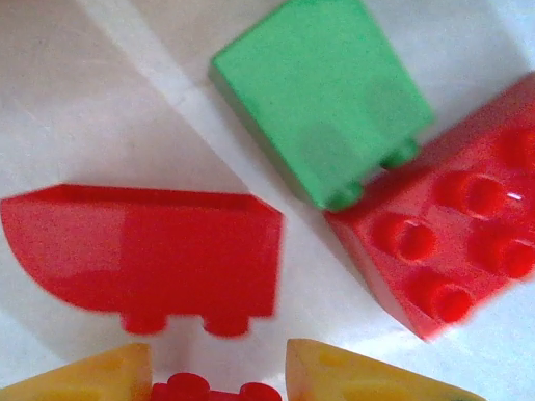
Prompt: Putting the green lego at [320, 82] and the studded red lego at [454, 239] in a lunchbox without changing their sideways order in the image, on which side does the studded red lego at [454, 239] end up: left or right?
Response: right

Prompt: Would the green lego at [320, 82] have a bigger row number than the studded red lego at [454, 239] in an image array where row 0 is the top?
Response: no

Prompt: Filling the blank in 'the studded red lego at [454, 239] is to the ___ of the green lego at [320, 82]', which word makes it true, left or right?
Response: right

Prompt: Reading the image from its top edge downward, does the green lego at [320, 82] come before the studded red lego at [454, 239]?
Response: yes

